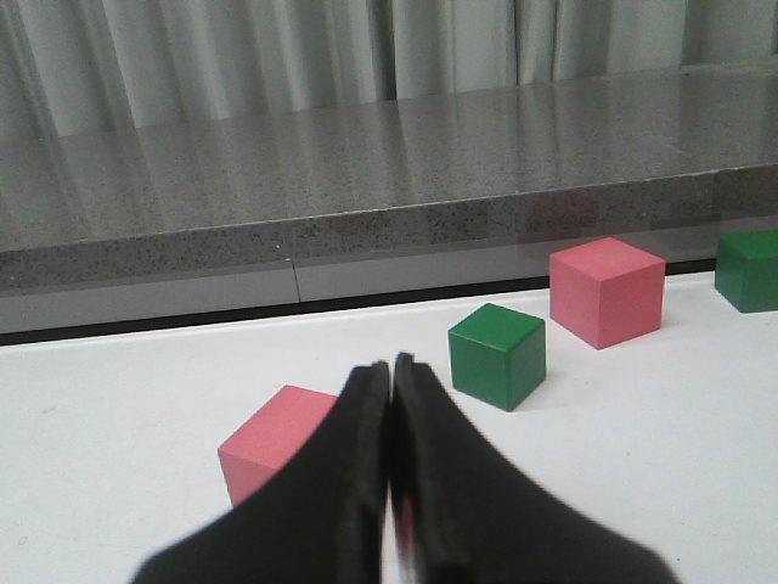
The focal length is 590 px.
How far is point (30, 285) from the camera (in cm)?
54.7
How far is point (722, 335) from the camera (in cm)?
45.6
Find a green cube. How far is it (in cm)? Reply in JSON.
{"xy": [499, 343], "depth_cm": 39.2}
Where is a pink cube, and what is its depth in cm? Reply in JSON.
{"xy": [605, 280], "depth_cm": 43.4}
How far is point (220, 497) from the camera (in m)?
0.365
